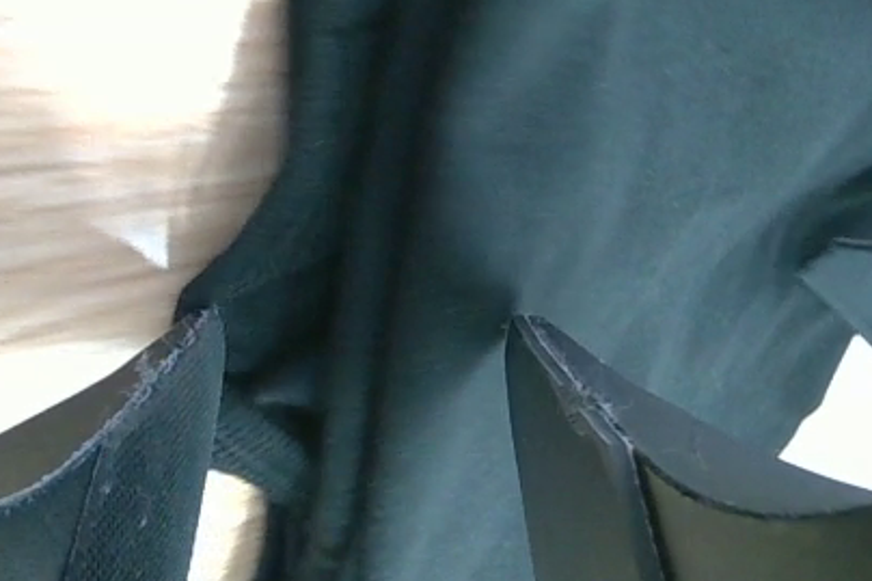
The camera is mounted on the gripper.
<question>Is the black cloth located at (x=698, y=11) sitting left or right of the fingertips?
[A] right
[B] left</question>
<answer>A</answer>
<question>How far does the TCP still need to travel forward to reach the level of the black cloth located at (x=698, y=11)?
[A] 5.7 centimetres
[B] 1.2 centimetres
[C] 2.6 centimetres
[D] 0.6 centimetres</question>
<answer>A</answer>
